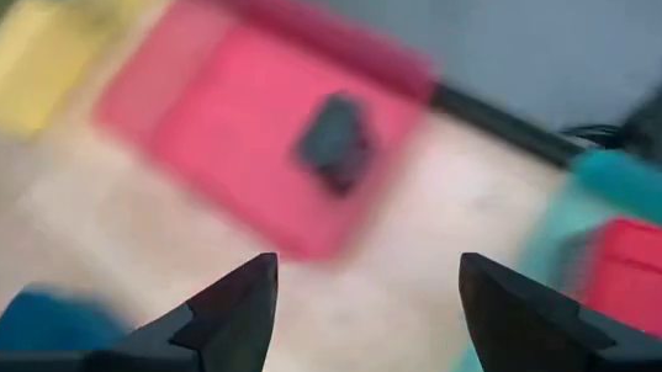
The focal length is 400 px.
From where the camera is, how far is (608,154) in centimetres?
26.3

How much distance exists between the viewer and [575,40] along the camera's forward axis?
35.5 centimetres

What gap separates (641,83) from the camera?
332mm

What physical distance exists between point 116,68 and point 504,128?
0.414 meters

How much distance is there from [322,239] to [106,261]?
0.220 m

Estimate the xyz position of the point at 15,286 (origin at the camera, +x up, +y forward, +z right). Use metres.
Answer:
(-0.104, 0.407, -0.326)

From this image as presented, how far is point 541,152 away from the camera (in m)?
0.325

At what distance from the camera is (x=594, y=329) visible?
6.4 cm

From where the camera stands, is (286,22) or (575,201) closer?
(575,201)

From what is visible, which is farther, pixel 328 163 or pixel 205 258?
pixel 205 258

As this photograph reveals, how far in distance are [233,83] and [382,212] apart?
204mm

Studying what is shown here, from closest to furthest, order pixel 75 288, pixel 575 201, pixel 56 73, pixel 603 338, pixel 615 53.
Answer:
pixel 603 338 < pixel 575 201 < pixel 615 53 < pixel 75 288 < pixel 56 73

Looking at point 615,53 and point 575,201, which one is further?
point 615,53

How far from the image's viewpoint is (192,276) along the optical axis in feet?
1.210

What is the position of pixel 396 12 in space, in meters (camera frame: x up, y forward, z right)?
(0.171, 0.401, 0.064)

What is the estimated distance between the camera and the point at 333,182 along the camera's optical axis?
1.089 feet

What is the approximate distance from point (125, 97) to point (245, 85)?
113 mm

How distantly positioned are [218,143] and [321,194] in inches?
4.71

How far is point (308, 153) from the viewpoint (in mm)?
284

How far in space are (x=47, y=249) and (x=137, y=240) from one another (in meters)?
0.106

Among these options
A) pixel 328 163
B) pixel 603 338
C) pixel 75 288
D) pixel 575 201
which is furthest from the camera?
pixel 75 288

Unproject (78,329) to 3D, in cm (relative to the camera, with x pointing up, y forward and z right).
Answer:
(-13.6, 37.3, -24.0)

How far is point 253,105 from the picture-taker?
40.2 cm
